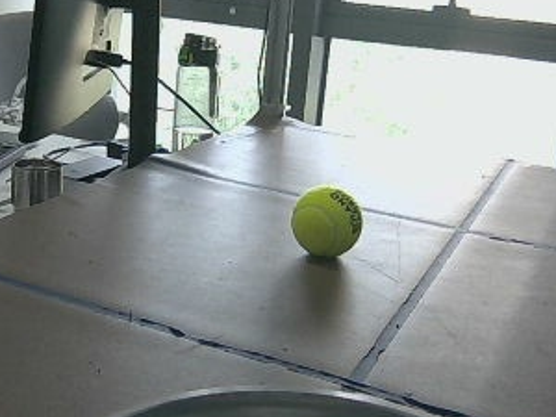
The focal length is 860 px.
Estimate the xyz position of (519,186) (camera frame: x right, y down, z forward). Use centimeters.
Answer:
(32.1, -3.1, 118.2)

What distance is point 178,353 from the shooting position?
61.2 cm

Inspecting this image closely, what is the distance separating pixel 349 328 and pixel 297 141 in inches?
25.91

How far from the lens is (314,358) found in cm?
62.9

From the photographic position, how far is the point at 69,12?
1.037 m

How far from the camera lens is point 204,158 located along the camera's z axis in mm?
1159

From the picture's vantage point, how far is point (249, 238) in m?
0.862

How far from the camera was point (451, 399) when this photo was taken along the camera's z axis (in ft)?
1.943

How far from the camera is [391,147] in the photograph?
1.334 metres

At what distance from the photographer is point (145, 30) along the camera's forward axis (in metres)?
1.213

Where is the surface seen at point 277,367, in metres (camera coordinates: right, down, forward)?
(-0.001, 0.111, 0.608)

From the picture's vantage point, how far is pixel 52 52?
1.002m

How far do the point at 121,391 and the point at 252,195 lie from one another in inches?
18.87

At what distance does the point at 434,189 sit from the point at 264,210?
269 mm

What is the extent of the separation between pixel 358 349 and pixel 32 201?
460 mm

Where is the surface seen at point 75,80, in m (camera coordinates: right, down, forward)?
(-0.269, -0.170, 1.122)

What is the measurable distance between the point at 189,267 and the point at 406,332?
0.657 feet
